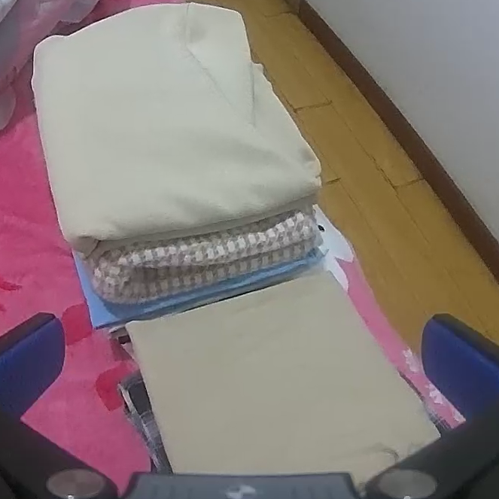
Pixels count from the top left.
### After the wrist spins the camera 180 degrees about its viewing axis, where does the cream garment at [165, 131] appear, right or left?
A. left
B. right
B.

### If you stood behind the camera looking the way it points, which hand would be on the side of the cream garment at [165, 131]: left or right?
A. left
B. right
A.

